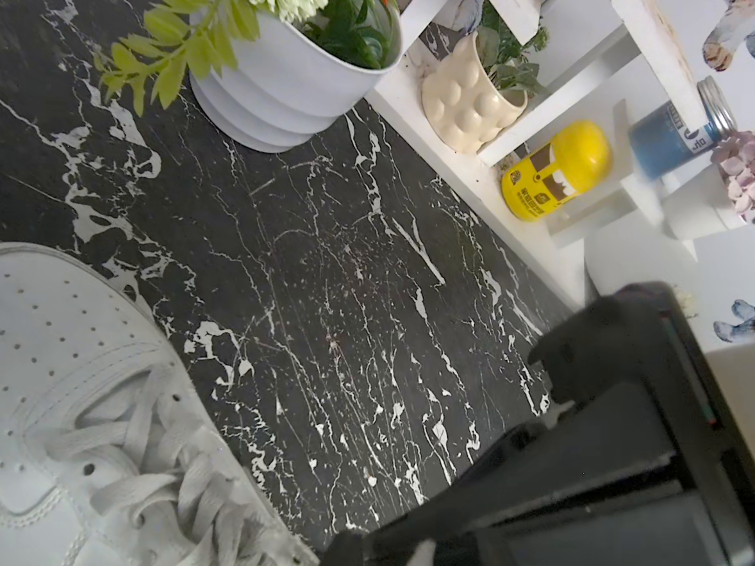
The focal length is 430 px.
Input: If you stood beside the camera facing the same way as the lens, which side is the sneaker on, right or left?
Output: left
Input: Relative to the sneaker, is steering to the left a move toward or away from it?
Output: toward
